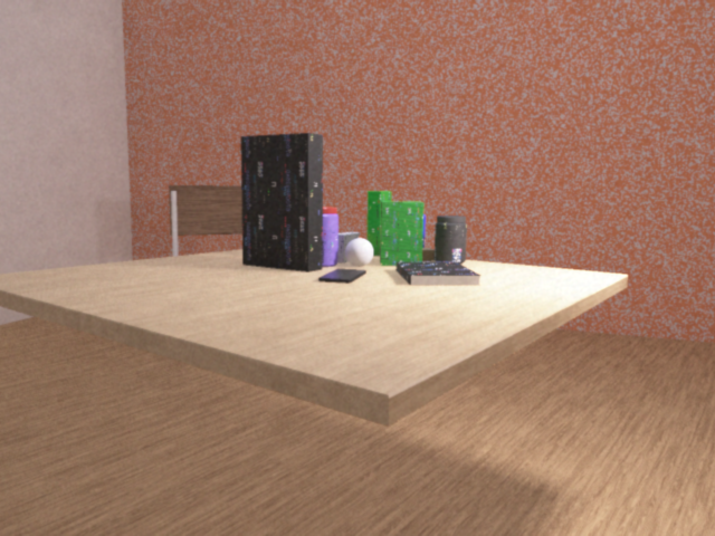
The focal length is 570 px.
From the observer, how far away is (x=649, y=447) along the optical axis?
1.908m

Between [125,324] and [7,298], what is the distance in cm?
36.2

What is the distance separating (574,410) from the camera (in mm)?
2220

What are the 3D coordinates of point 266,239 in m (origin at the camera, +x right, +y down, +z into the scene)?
(-0.208, -0.066, 1.301)

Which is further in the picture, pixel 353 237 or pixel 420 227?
pixel 353 237

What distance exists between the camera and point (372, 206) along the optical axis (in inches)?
60.88

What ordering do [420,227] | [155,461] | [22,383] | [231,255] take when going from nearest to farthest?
[420,227], [231,255], [155,461], [22,383]

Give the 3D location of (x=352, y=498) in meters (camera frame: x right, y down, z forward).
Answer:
(-0.014, 0.633, 1.566)

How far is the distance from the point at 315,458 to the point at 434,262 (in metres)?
0.857

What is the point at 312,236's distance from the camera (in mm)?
1248

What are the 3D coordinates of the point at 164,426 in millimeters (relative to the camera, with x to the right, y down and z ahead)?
(-685, 561, 2021)

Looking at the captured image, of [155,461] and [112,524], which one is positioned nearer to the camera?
[112,524]

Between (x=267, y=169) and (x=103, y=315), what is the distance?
571mm

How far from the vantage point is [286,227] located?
1265mm

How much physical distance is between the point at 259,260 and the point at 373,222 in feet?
1.221

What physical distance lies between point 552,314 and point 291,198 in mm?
626

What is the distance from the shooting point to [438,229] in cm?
141.2

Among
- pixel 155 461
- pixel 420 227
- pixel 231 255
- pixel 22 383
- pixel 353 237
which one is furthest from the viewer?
pixel 22 383

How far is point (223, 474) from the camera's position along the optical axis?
1690 millimetres

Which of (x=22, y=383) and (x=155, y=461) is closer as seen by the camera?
(x=155, y=461)

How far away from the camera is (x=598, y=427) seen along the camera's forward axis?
206.5cm

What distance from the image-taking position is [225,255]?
1544 mm

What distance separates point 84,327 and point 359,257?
0.644 m
